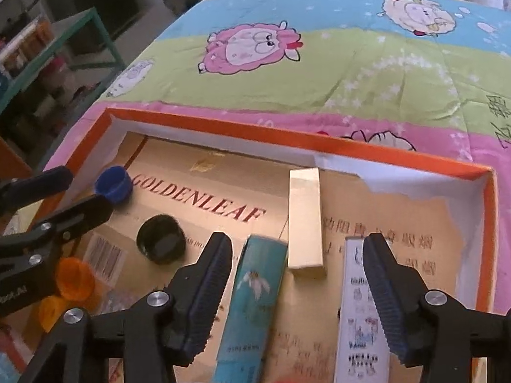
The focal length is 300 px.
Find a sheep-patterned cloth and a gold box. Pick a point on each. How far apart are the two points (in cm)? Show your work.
Sheep-patterned cloth: pixel (379, 70), depth ≈ 25.2 cm
Gold box: pixel (305, 222), depth ≈ 15.6 cm
Gap in the image plane ≈ 13.0 cm
Depth gap = 25.2 − 15.6 = 9.6 cm
Distance = √(gap in the image plane² + depth gap²) = √(13.0² + 9.6²) = 16.2 cm
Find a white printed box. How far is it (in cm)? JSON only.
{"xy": [362, 324], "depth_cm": 12.4}
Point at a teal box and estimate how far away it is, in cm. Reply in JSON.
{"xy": [251, 304], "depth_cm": 13.5}
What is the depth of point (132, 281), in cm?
15.9
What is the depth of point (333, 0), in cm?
35.6
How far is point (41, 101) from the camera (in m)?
1.42
